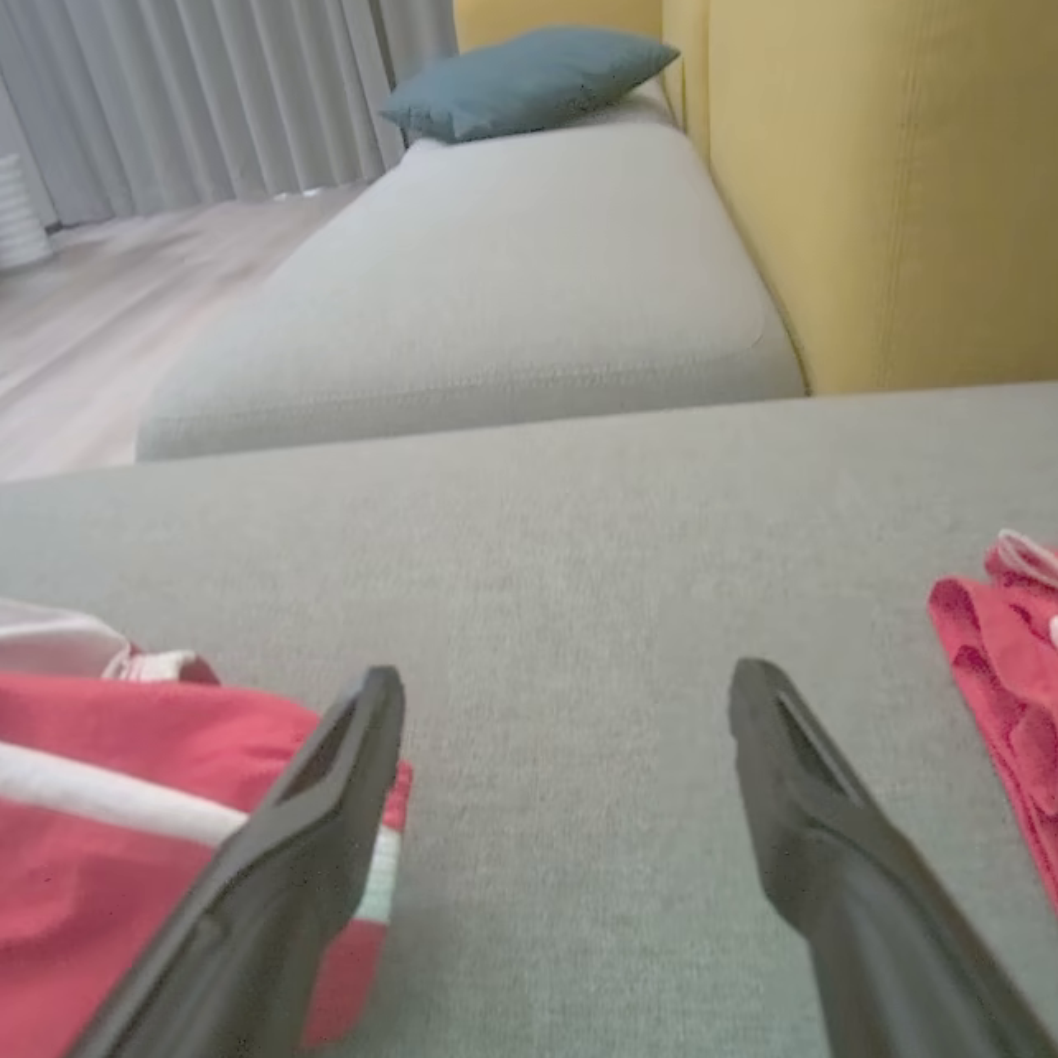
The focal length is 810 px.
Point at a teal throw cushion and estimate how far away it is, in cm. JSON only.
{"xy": [528, 83], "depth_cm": 149.0}
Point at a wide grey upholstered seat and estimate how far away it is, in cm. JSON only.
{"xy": [549, 561], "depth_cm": 32.5}
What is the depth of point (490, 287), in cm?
70.0
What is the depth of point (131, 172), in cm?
350.1
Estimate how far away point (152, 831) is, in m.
0.180
